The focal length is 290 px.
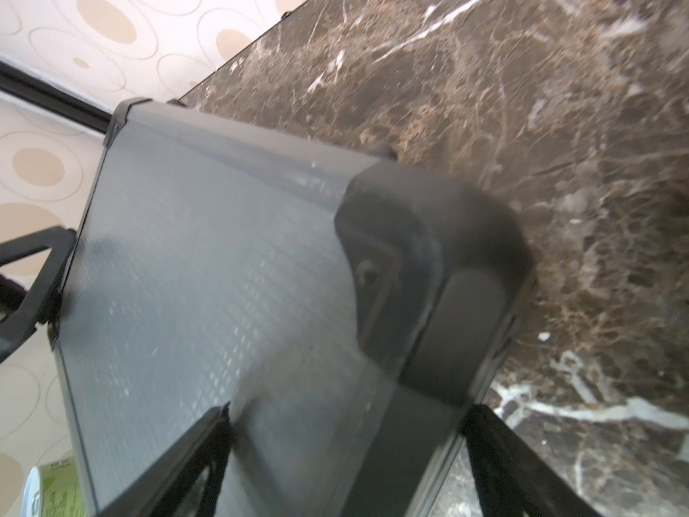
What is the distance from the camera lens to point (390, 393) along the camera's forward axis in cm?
6.7

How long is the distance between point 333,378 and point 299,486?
1.15 inches

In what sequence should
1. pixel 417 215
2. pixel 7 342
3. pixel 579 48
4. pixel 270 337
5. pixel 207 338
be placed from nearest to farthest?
1. pixel 417 215
2. pixel 270 337
3. pixel 207 338
4. pixel 579 48
5. pixel 7 342

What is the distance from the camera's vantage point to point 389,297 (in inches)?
2.75

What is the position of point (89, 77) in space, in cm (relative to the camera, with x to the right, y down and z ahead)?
(-39.6, -26.1, 45.1)

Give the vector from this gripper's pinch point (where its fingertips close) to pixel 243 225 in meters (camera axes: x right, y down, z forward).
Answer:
(-0.040, -0.062, 0.017)

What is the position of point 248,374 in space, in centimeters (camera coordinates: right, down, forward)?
(-3.2, 3.6, 9.7)

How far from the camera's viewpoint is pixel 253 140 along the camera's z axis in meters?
0.121

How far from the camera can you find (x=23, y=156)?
0.461 meters

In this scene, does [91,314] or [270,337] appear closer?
[270,337]

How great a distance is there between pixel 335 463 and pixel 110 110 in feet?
2.234

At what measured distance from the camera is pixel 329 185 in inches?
3.48

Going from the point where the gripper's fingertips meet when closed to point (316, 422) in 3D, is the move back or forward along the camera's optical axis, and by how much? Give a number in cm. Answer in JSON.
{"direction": "back", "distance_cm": 1.7}

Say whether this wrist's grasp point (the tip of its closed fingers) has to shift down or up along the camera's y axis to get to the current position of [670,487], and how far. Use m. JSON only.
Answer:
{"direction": "down", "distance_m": 0.029}

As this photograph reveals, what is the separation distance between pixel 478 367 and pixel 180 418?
0.378 ft

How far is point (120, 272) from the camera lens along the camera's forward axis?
17.9 centimetres

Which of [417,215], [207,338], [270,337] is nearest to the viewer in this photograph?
[417,215]

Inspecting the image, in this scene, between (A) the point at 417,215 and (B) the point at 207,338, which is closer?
(A) the point at 417,215

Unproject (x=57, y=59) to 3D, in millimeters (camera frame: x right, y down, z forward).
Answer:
(-416, -269, 421)

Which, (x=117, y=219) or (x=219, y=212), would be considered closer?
(x=219, y=212)

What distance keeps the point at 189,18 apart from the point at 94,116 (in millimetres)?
301

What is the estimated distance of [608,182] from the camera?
0.426ft

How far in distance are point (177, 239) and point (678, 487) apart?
0.737 ft

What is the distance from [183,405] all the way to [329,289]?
0.084m

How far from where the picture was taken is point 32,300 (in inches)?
8.26

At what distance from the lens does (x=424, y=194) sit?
0.233 ft

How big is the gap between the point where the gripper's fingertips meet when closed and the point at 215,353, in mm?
55
